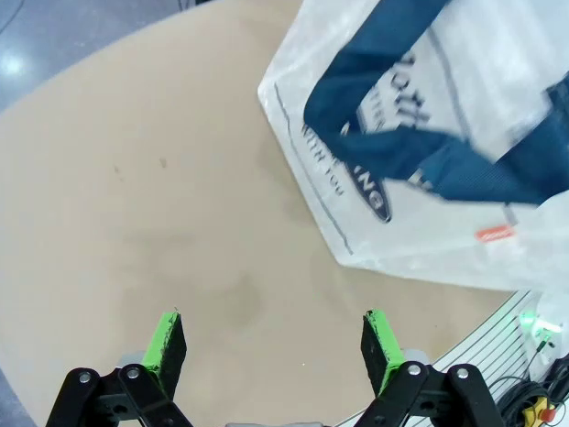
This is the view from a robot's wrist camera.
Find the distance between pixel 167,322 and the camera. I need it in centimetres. 12.3 cm
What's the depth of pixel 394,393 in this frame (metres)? 0.082 m
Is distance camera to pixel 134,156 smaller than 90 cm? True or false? true
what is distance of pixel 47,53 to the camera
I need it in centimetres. 102.7 cm
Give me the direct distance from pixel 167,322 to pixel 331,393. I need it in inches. 13.2 in
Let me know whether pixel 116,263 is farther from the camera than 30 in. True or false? false
